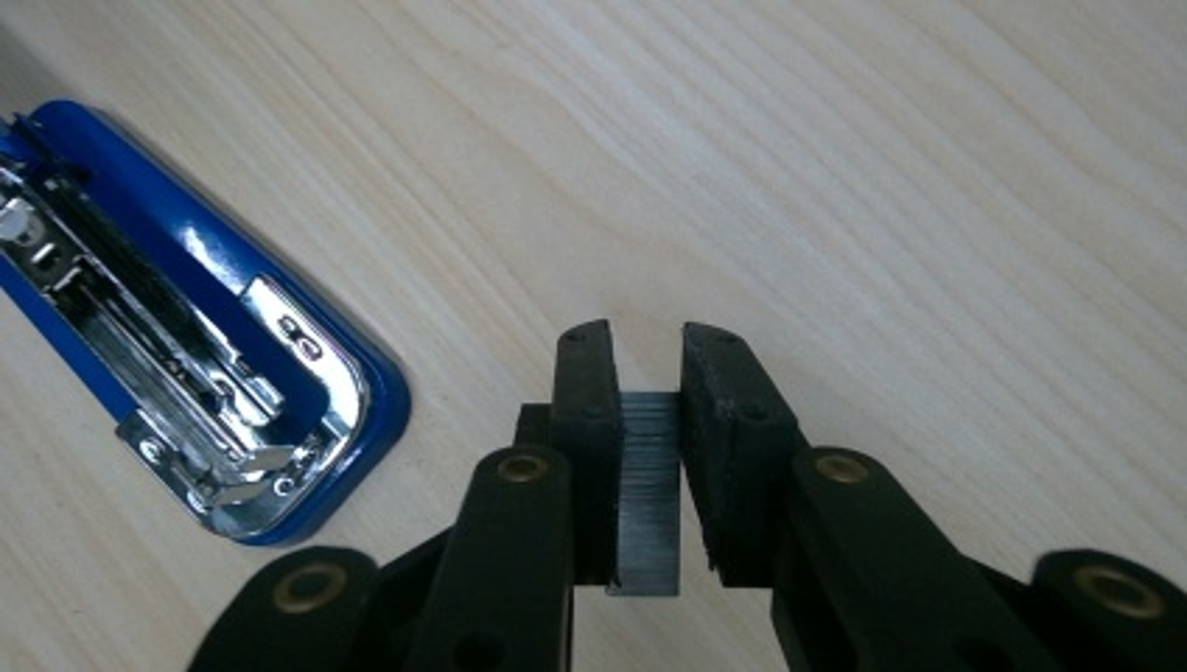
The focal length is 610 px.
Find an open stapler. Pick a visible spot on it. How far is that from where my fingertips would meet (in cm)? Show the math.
Where the fingertips would meet: pixel (640, 371), depth ≈ 11.2 cm
Open stapler: pixel (194, 379), depth ≈ 14.8 cm
Forward = object depth − fingertip depth = 14.8 − 11.2 = 3.6 cm
Right of the fingertips ≈ -10.6 cm
Down from the fingertips ≈ 0.4 cm
Straight-line distance = √(forward² + right² + down²) = √(3.6² + (-10.6)² + 0.4²) = 11.2 cm
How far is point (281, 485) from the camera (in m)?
0.146
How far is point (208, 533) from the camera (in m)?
0.159
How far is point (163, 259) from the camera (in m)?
0.155
